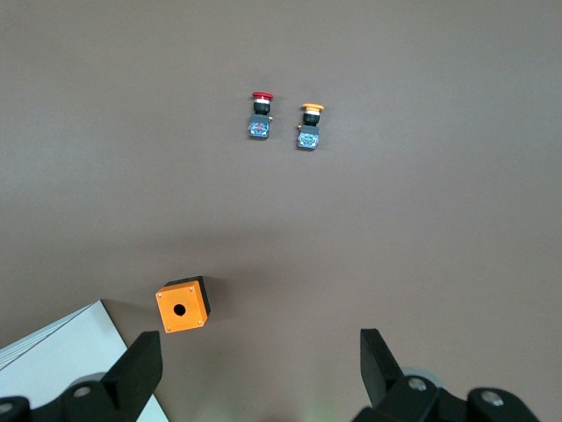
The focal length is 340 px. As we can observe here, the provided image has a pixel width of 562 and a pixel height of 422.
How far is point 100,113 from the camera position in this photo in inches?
24.62

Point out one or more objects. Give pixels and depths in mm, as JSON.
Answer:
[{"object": "cabinet", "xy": [66, 351], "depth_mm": 527}]

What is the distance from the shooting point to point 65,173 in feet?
2.097

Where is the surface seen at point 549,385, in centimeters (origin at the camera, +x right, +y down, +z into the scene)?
(54.0, 35.1, 68.5)

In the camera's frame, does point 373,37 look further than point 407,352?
No

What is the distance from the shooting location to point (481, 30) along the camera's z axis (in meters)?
0.601

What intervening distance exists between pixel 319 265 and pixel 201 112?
36.1 centimetres

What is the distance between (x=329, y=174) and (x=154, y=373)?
1.741 feet

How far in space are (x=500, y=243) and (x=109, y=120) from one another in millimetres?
777

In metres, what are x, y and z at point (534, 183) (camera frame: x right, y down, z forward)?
(0.474, -0.055, 0.635)

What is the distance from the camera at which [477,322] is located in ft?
2.197

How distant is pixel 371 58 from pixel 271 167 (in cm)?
26.5

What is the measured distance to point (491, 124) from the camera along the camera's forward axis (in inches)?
24.50

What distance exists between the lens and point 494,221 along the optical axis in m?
0.644

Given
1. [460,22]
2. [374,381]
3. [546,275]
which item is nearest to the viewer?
[374,381]

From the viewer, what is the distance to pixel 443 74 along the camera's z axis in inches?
24.08

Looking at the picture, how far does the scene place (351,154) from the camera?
631 millimetres

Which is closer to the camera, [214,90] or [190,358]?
[214,90]
